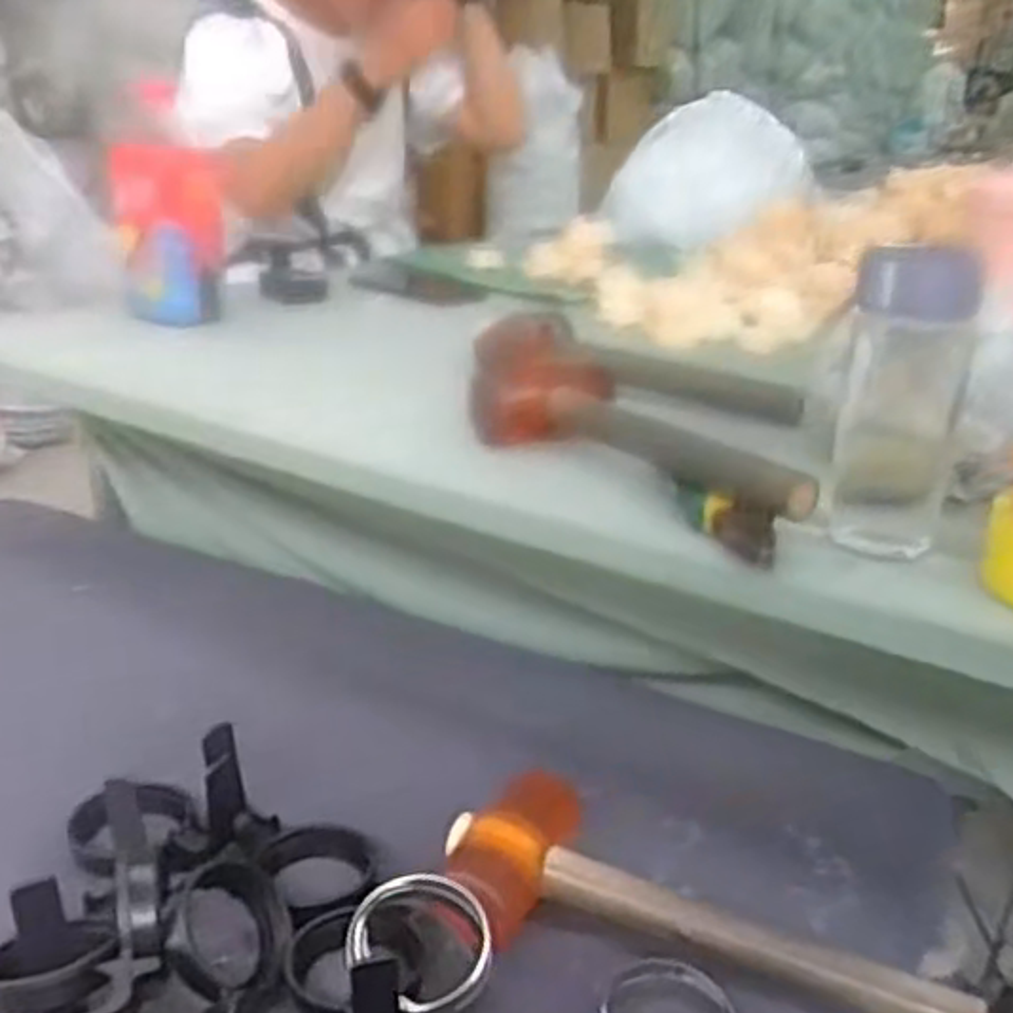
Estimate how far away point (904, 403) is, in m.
0.600
